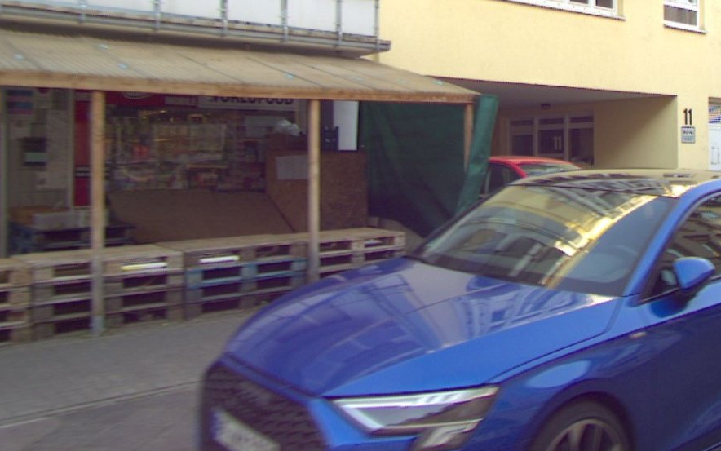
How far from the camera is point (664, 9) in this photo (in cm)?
1533

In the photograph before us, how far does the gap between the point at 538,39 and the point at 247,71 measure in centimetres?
692

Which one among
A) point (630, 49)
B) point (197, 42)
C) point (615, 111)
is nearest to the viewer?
point (197, 42)

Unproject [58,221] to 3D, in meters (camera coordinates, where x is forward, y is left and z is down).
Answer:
(9.00, 3.08, -0.07)

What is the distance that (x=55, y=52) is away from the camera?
308 inches

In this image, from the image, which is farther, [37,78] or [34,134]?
[34,134]

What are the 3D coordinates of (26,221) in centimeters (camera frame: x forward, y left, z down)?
(937, 353, -8)

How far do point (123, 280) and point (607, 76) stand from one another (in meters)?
10.3

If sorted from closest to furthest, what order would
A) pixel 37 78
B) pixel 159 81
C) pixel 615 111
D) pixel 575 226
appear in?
pixel 575 226 < pixel 37 78 < pixel 159 81 < pixel 615 111

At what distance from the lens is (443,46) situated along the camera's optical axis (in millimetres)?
12480

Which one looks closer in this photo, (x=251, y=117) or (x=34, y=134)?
(x=34, y=134)

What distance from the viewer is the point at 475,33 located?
41.8ft

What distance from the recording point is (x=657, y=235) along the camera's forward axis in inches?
214

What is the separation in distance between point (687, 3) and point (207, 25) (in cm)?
1100

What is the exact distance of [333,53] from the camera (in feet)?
37.5

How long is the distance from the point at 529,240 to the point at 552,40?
9769 mm

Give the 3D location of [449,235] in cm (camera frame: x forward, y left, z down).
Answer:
(447, -50, 5)

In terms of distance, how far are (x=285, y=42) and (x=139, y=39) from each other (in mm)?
1813

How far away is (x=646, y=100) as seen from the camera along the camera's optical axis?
54.2 feet

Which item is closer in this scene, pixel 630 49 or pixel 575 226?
pixel 575 226

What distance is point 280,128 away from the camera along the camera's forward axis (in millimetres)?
10990

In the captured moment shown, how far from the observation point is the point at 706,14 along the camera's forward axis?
53.1 ft

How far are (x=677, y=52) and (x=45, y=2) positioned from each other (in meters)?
11.8
